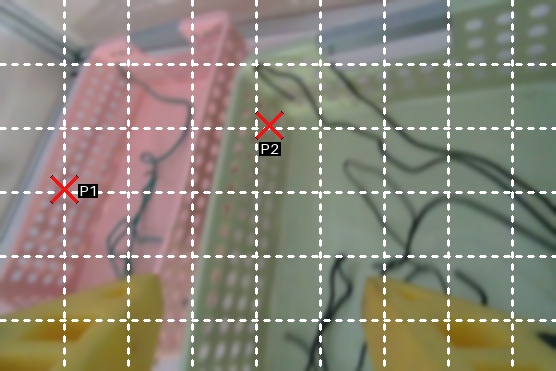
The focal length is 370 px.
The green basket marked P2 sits 11.6 inches from the camera.
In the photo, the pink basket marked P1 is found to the left of the gripper.
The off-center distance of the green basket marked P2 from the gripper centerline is 0.2 inches right.
